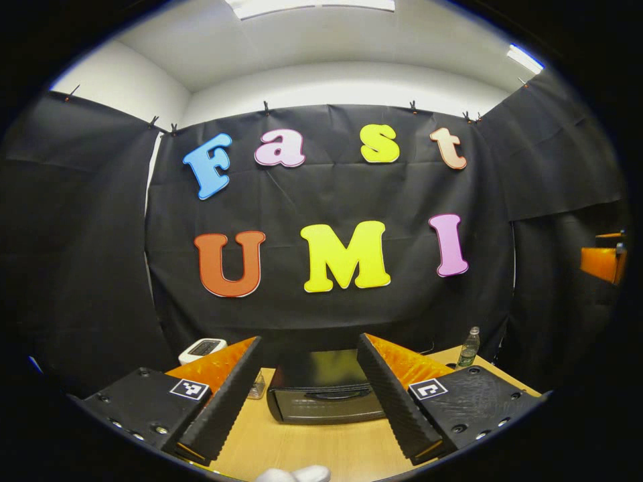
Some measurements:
Which is more close to camera, the spot at pixel (205, 158) or the closed electric oven at (323, 391)?
Options: the spot at pixel (205, 158) | the closed electric oven at (323, 391)
Answer: the closed electric oven at (323, 391)
Which is more close to camera, the spot at pixel (158, 120) or the spot at pixel (145, 318)?
Options: the spot at pixel (145, 318) | the spot at pixel (158, 120)
Answer: the spot at pixel (145, 318)
Which is more close to camera, the spot at pixel (481, 282) or the spot at pixel (394, 126)?
Options: the spot at pixel (481, 282) | the spot at pixel (394, 126)
Answer: the spot at pixel (481, 282)
In this picture, how far from the camera is the spot at pixel (200, 252)?
Options: 20.5 centimetres | 39.2 centimetres | 74.7 centimetres | 142.4 centimetres
Answer: 74.7 centimetres
Work out how far the spot at pixel (317, 286) is from the camera's viewpoint.
Options: 75.1 centimetres | 35.5 centimetres
Answer: 75.1 centimetres
